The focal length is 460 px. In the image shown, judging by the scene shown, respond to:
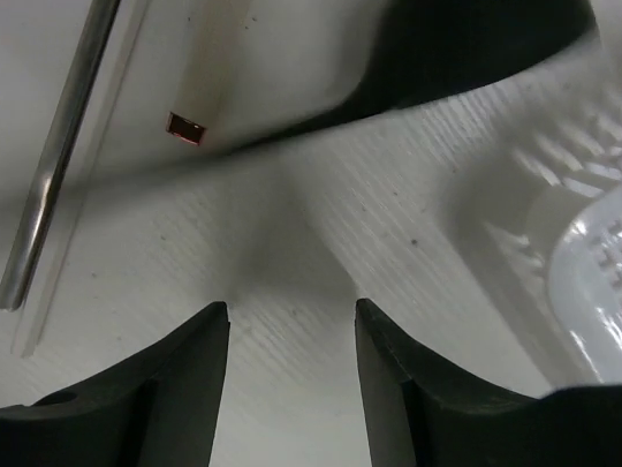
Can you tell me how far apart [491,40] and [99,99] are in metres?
0.112

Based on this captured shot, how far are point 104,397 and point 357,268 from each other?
94 mm

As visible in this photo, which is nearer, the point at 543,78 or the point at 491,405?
the point at 491,405

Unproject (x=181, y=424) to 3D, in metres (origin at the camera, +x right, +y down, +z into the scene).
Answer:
(-0.027, 0.039, 0.092)

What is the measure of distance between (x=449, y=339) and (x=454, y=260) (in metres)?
0.031

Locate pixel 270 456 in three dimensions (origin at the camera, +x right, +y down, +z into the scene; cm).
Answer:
(-1.7, 9.0, 18.0)

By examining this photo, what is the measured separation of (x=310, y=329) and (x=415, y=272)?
4.1 cm

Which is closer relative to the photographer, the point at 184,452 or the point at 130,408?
the point at 130,408

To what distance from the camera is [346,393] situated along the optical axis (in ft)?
0.554

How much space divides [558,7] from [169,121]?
0.112 m

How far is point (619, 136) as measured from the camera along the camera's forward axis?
0.444 ft

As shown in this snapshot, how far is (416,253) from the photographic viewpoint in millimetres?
149

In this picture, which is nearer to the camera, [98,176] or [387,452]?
[387,452]

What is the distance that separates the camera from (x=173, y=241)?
0.485ft

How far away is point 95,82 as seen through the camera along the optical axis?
13.1 cm

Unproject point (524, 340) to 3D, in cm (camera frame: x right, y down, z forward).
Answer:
(7.6, 3.8, 16.0)

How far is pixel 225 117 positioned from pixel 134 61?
29 millimetres

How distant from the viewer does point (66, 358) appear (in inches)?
6.45

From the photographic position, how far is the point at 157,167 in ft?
0.458

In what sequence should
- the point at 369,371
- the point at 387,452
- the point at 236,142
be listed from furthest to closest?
the point at 236,142 > the point at 369,371 > the point at 387,452

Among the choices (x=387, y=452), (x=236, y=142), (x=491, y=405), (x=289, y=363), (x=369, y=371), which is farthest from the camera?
(x=289, y=363)

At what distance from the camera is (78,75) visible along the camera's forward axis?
0.130 meters

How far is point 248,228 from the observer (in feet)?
0.480
